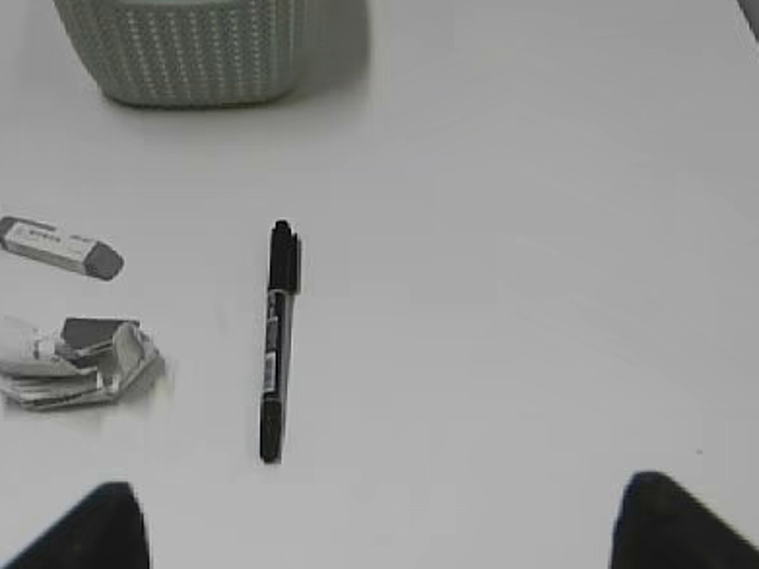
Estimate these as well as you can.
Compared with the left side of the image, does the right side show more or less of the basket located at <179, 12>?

Less

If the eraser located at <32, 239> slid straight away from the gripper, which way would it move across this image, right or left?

Left

